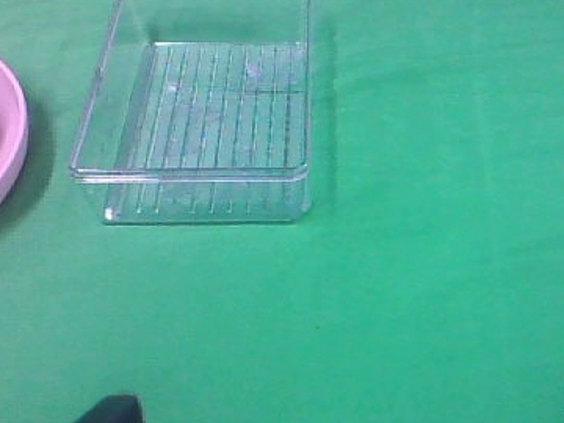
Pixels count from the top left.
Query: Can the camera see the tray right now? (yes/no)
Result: Yes
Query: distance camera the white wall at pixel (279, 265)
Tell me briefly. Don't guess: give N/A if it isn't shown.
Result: N/A
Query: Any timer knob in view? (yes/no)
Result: No
